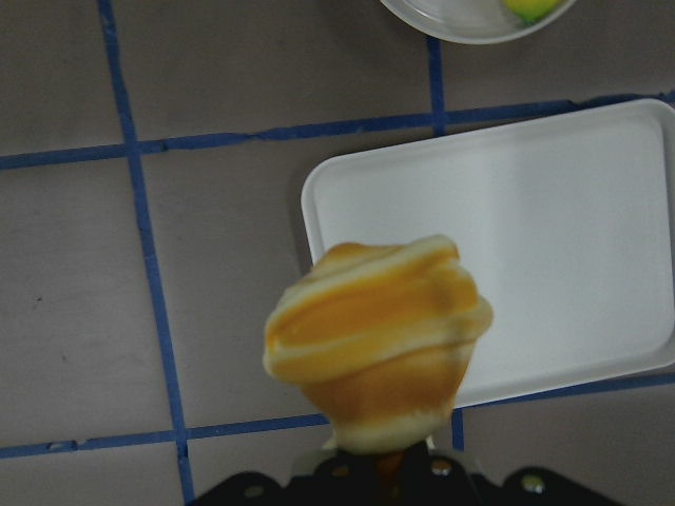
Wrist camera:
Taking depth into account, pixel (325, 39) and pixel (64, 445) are 39.4 centimeters apart.
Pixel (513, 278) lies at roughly 40.5 centimeters from the camera.
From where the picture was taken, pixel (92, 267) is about 38.9 centimeters away.
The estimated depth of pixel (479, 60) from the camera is 37.4 centimeters.
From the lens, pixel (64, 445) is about 41.3 centimeters away.
